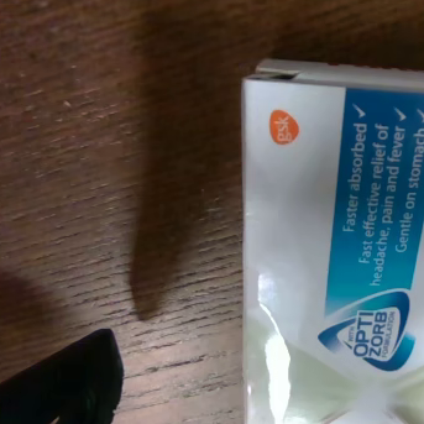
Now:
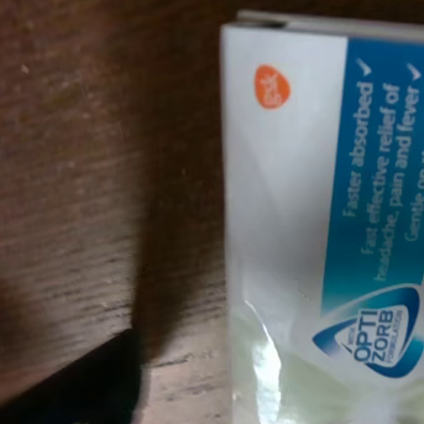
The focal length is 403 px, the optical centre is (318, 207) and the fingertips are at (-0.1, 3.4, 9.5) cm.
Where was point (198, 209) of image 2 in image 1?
[215, 222]
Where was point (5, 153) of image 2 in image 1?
[46, 175]
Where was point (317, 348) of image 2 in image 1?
[321, 345]
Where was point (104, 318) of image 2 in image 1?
[128, 320]
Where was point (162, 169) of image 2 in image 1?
[184, 188]
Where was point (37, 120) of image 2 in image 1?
[76, 146]
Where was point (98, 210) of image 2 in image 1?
[126, 224]
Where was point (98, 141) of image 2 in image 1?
[128, 164]
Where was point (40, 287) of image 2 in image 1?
[72, 293]
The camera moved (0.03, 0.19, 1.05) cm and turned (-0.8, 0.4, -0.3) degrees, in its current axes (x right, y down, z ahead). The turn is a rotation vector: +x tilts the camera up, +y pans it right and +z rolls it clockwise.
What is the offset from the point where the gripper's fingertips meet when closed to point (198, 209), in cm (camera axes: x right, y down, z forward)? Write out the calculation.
In image 1: (215, 222)
Lens distortion: small
Corrected for the turn = (215, 222) rotated by (0.8, -0.4, 0.3) degrees = (212, 216)
Shift in x = 212 − 198 = 14 px
Pixels from centre = 212 − 318 = -106 px
Depth = (focal length × move right − pixels from centre × move ahead) ÷ shift = (403 × 0.03 − (-106) × 1.05) ÷ 14 = (12.09 − (-111.3)) ÷ 14 = 123.39 ÷ 14 = 8.8 cm
Right of the camera = (x − centre x) × depth ÷ focal length = (198 − 318) × 8.8 ÷ 403 = -2.6 cm
Down from the camera = (y − centre y) × depth ÷ focal length = (209 − 207) × 8.8 ÷ 403 = 0.0 cm
From the fingertips = (right, down, depth) − fingertips = (-2.6, 0.0, 8.8) − (-0.1, 3.4, 9.5) = (-2.5, -3.4, -0.7) cm
Between the fingers? no
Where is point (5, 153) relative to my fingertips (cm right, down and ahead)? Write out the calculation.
In image 1: (46, 175)
Lens distortion: small
Corrected for the turn = (46, 175) rotated by (0.8, -0.4, 0.3) degrees = (42, 168)
Shift in x = 42 − 5 = 37 px
Pixels from centre = 42 − 318 = -276 px
Depth = (focal length × move right − pixels from centre × move ahead) ÷ shift = (403 × 0.03 − (-276) × 1.05) ÷ 37 = (12.09 − (-289.8)) ÷ 37 = 301.89 ÷ 37 = 8.2 cm
Right of the camera = (x − centre x) × depth ÷ focal length = (5 − 318) × 8.2 ÷ 403 = -6.4 cm
Down from the camera = (y − centre y) × depth ÷ focal length = (153 − 207) × 8.2 ÷ 403 = -1.1 cm
From the fingertips = (right, down, depth) − fingertips = (-6.4, -1.1, 8.2) − (-0.1, 3.4, 9.5) = (-6.3, -4.5, -1.3) cm
Between the fingers? no
